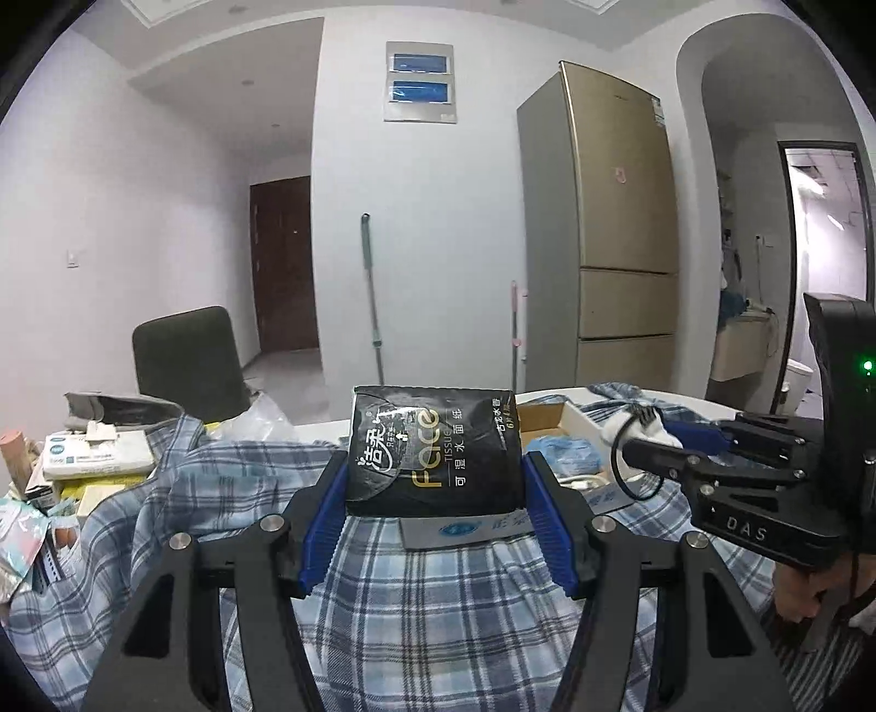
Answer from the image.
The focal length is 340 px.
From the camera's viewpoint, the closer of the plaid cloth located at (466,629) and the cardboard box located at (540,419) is the plaid cloth.
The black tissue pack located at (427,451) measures 6.0 centimetres across.
